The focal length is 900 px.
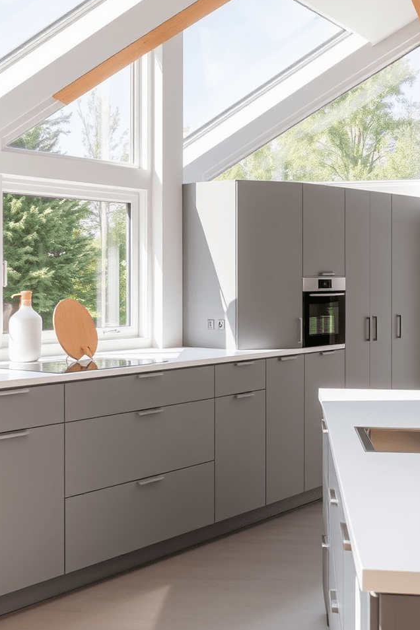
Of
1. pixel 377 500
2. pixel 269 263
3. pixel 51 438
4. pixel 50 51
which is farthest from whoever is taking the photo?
pixel 269 263

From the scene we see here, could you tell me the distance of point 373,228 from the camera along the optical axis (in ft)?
19.2

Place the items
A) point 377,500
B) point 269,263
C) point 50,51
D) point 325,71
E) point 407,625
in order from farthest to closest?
1. point 325,71
2. point 269,263
3. point 50,51
4. point 377,500
5. point 407,625

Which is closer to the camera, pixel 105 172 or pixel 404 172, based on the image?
pixel 105 172

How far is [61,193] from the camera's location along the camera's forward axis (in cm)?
471

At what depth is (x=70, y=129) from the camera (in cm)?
475

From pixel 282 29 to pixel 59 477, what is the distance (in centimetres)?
339

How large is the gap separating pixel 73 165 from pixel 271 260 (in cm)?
124

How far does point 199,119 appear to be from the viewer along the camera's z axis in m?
5.65

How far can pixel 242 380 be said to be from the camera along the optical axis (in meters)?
4.62

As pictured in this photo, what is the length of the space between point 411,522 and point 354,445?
778 mm

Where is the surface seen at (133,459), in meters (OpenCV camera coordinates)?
(-0.33, 0.63, 3.93)

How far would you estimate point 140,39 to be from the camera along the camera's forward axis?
181 inches

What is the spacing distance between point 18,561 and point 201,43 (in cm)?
327

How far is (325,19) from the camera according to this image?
5.99 metres

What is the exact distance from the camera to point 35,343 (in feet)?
13.5

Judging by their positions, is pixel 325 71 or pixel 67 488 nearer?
pixel 67 488

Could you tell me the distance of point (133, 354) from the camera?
4.77m

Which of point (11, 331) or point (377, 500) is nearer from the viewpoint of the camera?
point (377, 500)

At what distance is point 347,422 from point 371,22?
416 cm

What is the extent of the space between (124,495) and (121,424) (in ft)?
1.01

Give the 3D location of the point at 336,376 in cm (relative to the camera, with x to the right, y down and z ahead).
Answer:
(77, 38, 546)

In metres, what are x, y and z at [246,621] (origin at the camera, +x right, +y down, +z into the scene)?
(0.14, 1.14, 3.31)
